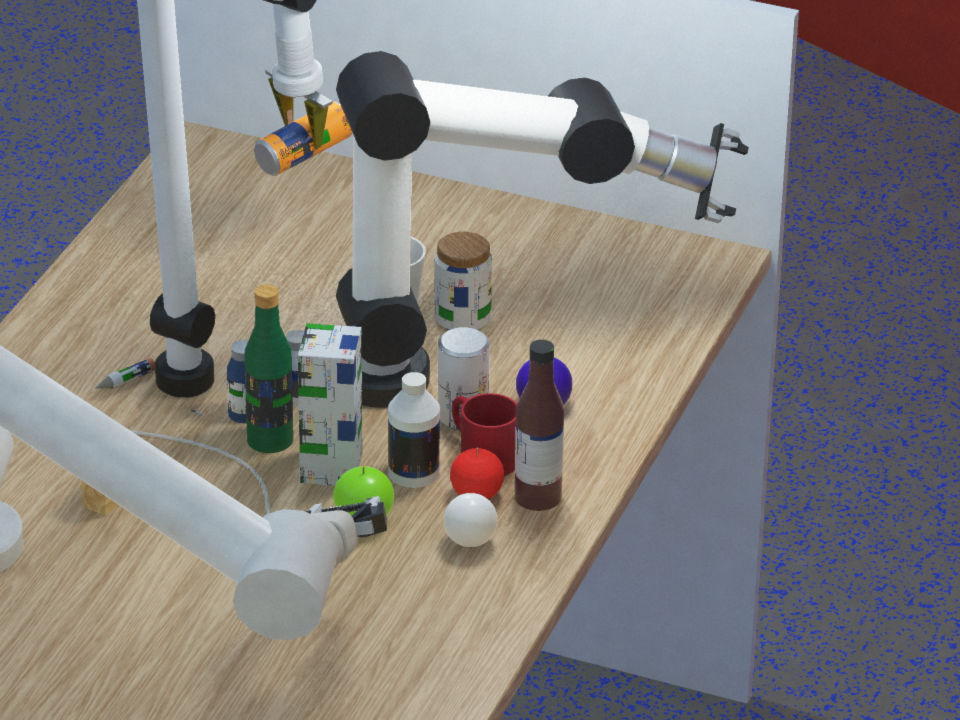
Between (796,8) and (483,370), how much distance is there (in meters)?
2.642

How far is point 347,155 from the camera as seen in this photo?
5.437m

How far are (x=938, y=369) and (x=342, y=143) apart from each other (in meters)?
1.446

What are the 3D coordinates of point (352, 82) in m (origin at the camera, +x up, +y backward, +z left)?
(0.347, -4.726, 0.159)

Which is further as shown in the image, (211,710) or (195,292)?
(195,292)

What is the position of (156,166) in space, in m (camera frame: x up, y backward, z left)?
(0.243, -4.749, 0.406)

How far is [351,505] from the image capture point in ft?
14.967

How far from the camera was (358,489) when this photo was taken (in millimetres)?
4684

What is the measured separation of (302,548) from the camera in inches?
168.65

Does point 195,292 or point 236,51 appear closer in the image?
point 195,292

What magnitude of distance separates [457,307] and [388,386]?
0.191 m

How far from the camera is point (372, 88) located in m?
4.691

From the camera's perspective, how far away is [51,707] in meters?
4.435

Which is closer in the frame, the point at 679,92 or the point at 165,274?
the point at 165,274

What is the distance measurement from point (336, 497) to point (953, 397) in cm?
194.0

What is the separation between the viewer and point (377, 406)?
4.929 metres

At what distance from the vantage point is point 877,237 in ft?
22.234

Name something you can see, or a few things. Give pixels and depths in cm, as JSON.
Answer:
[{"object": "bottle", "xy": [268, 377], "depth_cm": 478.2}, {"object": "marker", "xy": [127, 374], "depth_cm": 496.3}]
